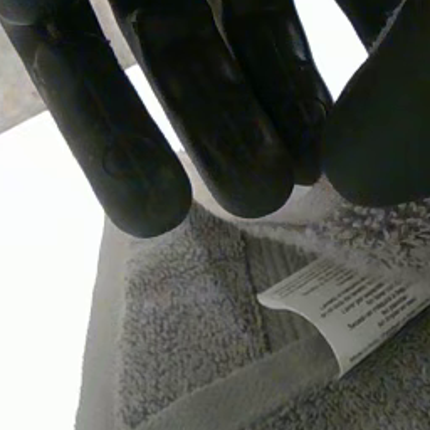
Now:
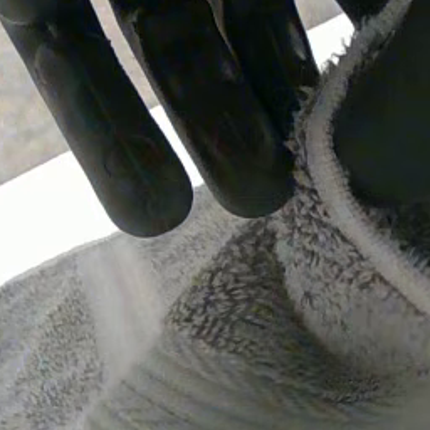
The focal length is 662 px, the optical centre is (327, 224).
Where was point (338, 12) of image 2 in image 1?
hidden
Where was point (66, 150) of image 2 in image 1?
out of view
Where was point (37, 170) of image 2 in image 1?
out of view
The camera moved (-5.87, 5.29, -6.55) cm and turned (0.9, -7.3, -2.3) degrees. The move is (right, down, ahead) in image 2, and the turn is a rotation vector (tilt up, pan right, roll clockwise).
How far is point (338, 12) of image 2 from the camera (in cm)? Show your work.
Same point in image 1: hidden, so can't triangulate
Estimated depth ≈ 70.1 cm
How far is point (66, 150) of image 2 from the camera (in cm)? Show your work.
Same point in image 1: out of view, so can't triangulate
Estimated depth ≈ 63.0 cm
